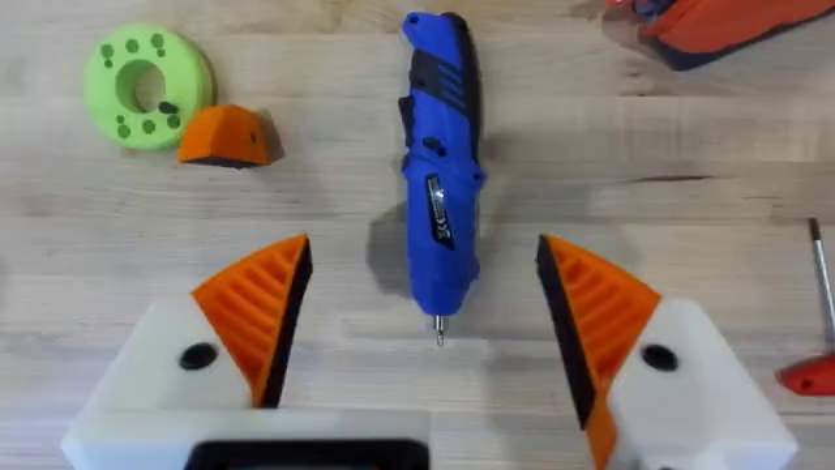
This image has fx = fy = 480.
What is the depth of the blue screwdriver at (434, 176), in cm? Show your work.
Actual size ~ 5.4 cm
Edge pixels: (403, 177), (483, 175)
Apparent size = sqrt((483 - 403)**2 + (177 - 175)**2) = 80 px
Distance = focal length * actual size / apparent size = 480 * 5.4 / 80 = 32.4 cm
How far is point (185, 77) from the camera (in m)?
0.335
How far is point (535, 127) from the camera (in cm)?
34.5
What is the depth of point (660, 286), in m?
0.350
